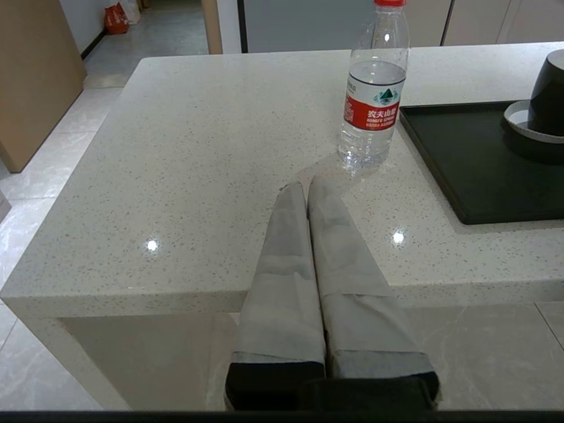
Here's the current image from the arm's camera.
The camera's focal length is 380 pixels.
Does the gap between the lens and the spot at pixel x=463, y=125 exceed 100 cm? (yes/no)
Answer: no
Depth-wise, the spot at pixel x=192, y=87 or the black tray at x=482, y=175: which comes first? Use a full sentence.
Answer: Weighing the spot at pixel x=192, y=87 against the black tray at x=482, y=175 for camera distance, the nearer is the black tray at x=482, y=175.
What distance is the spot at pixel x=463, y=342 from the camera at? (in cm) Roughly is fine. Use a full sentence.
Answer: In this image, the depth of the spot at pixel x=463, y=342 is roughly 123 cm.
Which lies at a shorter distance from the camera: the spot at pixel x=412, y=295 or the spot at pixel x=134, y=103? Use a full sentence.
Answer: Between the spot at pixel x=412, y=295 and the spot at pixel x=134, y=103, the one closer to the camera is the spot at pixel x=412, y=295.
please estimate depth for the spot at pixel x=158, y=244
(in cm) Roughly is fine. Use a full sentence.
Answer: The depth of the spot at pixel x=158, y=244 is 40 cm.
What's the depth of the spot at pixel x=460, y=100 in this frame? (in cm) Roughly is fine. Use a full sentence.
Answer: Relative to the camera, the spot at pixel x=460, y=100 sits at a depth of 62 cm.
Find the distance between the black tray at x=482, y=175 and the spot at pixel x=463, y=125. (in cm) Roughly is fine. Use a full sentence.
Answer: The spot at pixel x=463, y=125 lies at a distance from the black tray at x=482, y=175 of about 12 cm.
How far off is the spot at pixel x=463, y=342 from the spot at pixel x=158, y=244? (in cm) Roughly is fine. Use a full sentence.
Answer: Going straight from the spot at pixel x=158, y=244 to the spot at pixel x=463, y=342 covers 117 cm.
